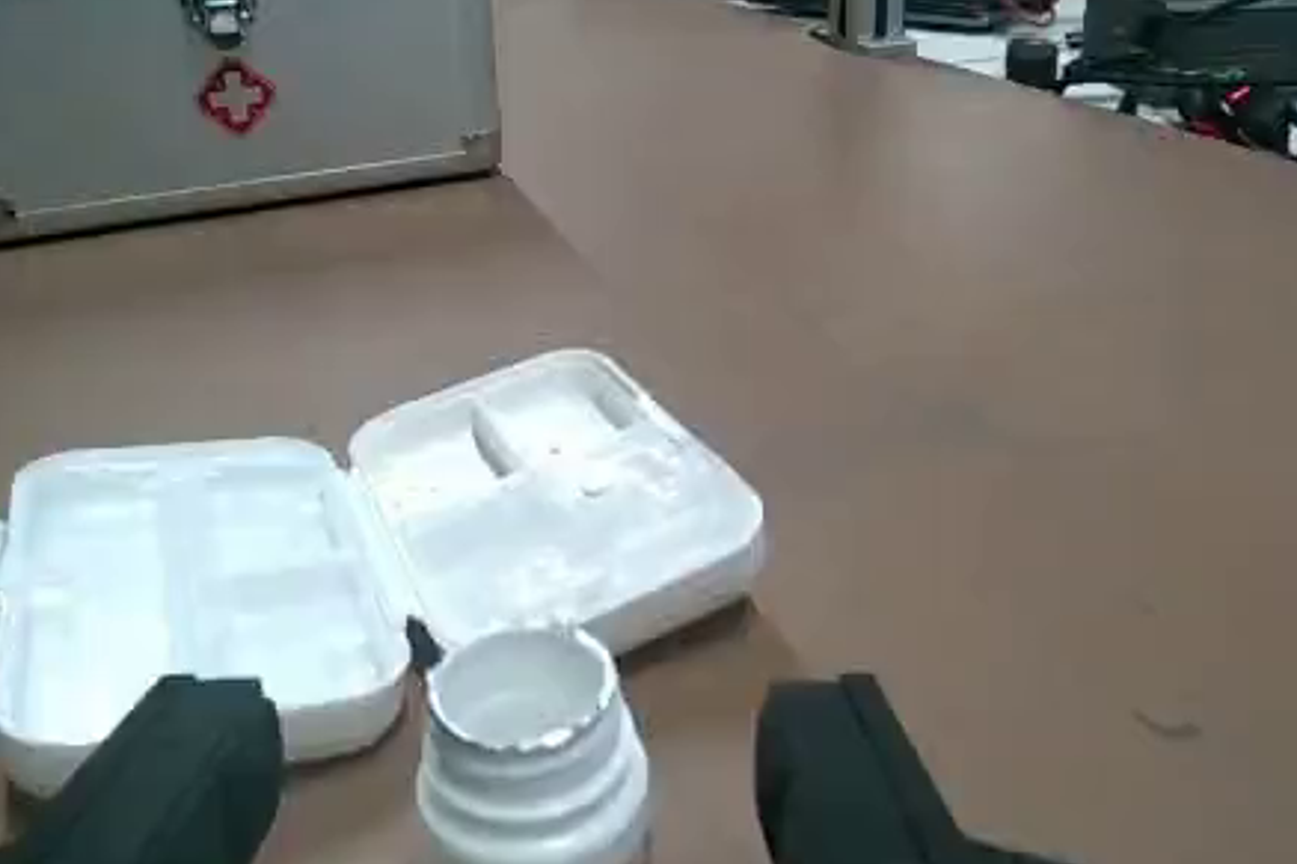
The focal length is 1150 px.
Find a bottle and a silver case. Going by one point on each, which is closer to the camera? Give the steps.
Bottle: pixel (535, 773), depth ~ 14.8 cm
Silver case: pixel (66, 54), depth ~ 48.5 cm
Compare the depths: 14.8 < 48.5
Closer: bottle
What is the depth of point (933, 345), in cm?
37.5
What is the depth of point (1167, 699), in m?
0.22
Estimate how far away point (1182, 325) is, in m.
0.38
